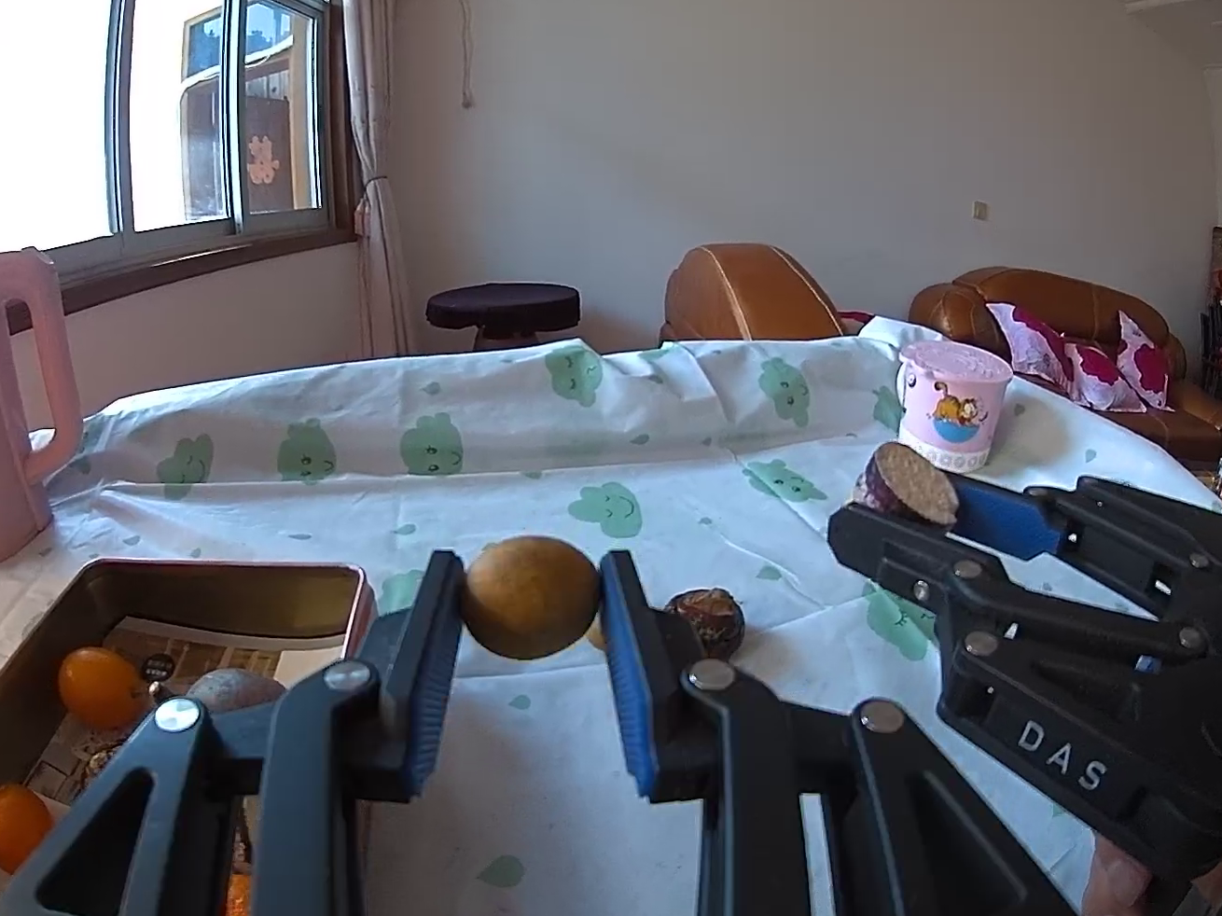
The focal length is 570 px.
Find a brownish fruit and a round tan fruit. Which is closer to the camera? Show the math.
Brownish fruit: pixel (234, 691), depth: about 15.1 cm
Round tan fruit: pixel (528, 579), depth: about 10.6 cm
Compare the depths: 10.6 < 15.1
Closer: round tan fruit
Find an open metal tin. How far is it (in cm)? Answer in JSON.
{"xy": [211, 575], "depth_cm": 21.7}
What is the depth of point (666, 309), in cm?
217.4
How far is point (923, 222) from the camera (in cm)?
209.8
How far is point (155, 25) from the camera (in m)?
1.071
